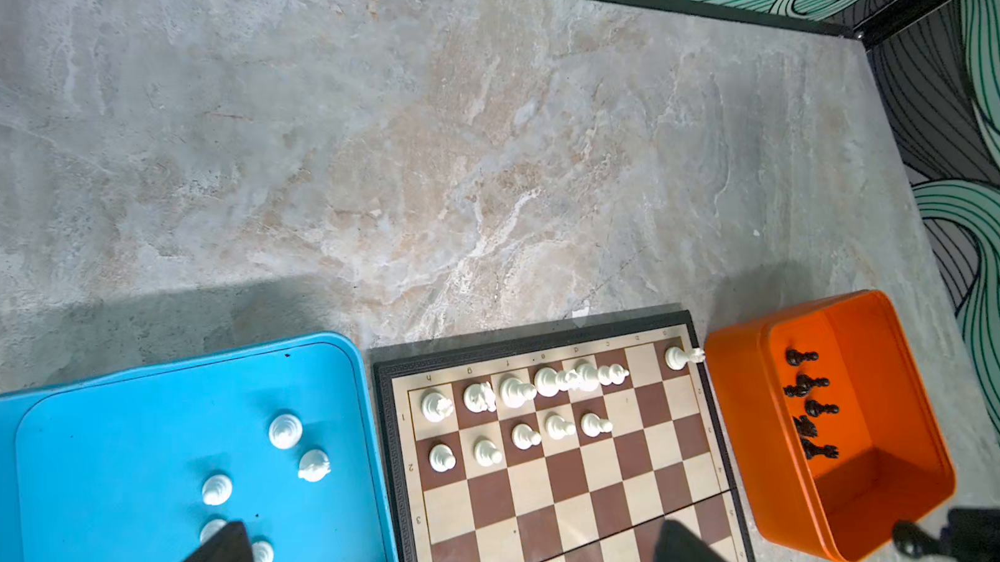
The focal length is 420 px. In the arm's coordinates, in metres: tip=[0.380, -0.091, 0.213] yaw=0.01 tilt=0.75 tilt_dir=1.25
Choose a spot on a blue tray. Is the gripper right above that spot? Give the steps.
Blue tray: at (73, 470)
Going straight down, the gripper lands at: (369, 460)
Error right in the picture ≈ -0.159 m
Error up in the picture ≈ -0.003 m
Picture right, in the arm's axes = (cos(yaw), sin(yaw)) = (cos(0.01), sin(0.01)) = (1.000, 0.010)
Picture up, in the arm's axes = (-sin(yaw), cos(yaw)) = (-0.010, 1.000)
Move = error right * picture right + error up * picture up = -0.159 * (1.000, 0.010) + (-0.003) * (-0.010, 1.000) = (-0.159, -0.005) m
New position = tip + move = (0.380, -0.091) + (-0.159, -0.005) = (0.221, -0.096) m
Length of the move = sqrt((-0.159)^2 + (-0.005)^2) = 0.159 m
Lined up (within 0.02 m)? 0.159 >= 0.02, so no
